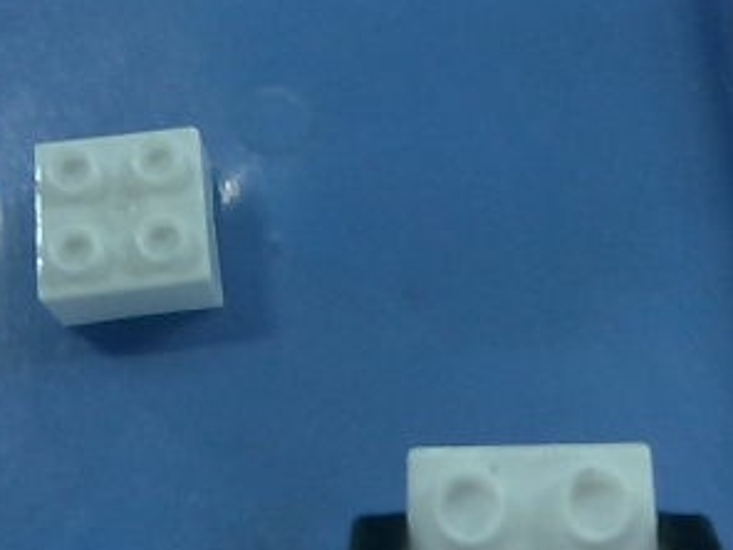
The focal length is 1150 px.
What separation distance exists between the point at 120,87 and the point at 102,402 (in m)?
0.07

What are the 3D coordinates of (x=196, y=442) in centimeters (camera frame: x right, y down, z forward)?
(-3.3, 3.2, 23.1)

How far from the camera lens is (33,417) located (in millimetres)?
233

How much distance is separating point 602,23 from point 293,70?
7.2 centimetres

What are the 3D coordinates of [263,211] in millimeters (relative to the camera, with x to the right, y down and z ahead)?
(-22, -13, 246)

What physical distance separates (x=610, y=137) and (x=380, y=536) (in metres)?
0.13

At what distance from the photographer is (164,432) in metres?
0.23

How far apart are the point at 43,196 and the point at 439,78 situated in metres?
0.09

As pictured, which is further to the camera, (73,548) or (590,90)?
(590,90)

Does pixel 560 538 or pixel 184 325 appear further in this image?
pixel 184 325

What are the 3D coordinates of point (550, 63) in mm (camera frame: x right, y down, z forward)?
(42, -48, 256)

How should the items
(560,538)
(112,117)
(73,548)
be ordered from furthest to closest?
(112,117) > (73,548) > (560,538)

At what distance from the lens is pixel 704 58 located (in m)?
0.26

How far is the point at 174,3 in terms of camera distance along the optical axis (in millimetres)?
261

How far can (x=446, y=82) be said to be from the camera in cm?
25.5

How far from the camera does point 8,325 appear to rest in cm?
23.8

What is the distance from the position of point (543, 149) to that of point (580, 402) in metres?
0.06

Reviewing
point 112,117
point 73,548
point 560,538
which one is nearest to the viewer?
point 560,538

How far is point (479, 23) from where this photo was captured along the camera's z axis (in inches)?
10.21

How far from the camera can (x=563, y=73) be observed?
0.26 metres

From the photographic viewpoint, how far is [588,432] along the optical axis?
23.1 cm

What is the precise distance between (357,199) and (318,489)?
0.06 metres

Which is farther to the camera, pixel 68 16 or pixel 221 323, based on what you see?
pixel 68 16
